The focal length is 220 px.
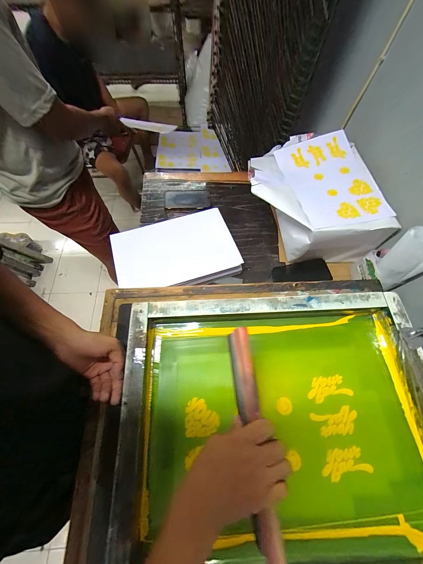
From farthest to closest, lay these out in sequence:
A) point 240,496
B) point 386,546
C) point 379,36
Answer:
point 379,36
point 386,546
point 240,496

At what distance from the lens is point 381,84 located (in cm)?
63.3

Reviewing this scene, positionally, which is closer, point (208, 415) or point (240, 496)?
point (240, 496)

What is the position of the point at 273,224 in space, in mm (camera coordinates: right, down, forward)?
(207, -191, 739)

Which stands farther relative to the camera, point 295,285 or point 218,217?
point 218,217

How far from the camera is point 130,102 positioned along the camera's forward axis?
1.467 metres

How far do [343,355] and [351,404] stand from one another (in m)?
0.081

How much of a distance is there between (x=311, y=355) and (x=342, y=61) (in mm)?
905

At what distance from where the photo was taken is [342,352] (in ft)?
1.351

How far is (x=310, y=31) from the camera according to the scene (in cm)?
60.0

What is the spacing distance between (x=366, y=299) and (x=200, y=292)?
323 millimetres

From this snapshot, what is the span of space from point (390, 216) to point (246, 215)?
0.397 metres

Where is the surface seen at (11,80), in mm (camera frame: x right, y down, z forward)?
(-399, -401, 439)

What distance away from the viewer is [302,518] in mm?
322

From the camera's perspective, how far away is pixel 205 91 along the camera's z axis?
192.2 centimetres

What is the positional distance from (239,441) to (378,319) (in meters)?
0.357

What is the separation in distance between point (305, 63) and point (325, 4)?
143mm

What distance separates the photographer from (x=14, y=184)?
26.29 inches

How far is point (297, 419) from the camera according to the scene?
14.84 inches

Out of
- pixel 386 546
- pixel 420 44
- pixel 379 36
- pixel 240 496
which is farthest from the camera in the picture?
pixel 379 36

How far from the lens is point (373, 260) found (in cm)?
57.0

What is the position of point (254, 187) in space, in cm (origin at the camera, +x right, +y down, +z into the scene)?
(11.7, -25.6, 59.5)
